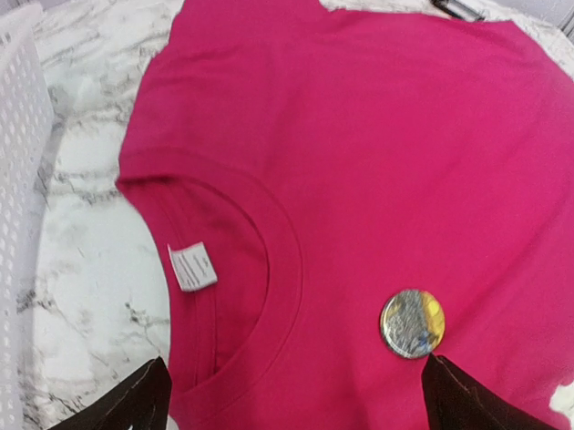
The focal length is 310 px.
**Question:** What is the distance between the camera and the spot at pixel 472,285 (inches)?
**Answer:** roughly 7.2 inches

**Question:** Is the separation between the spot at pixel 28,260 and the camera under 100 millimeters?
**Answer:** no

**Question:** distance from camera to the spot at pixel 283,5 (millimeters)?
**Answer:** roughly 311 millimeters

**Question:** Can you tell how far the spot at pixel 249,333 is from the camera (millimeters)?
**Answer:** roughly 167 millimeters

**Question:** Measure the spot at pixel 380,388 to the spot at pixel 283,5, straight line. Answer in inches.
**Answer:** roughly 15.4 inches

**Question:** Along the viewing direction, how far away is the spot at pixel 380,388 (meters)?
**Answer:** roughly 0.155 meters

